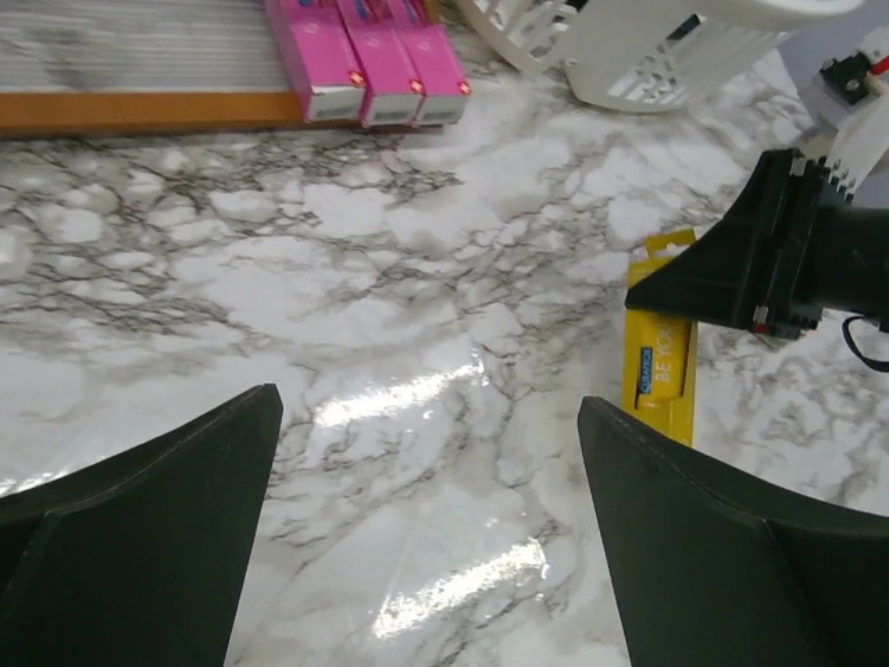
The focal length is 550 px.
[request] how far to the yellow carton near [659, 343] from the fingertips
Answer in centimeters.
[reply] 24.9
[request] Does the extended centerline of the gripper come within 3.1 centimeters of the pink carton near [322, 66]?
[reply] no
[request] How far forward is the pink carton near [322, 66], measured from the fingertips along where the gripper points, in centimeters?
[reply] 25.9
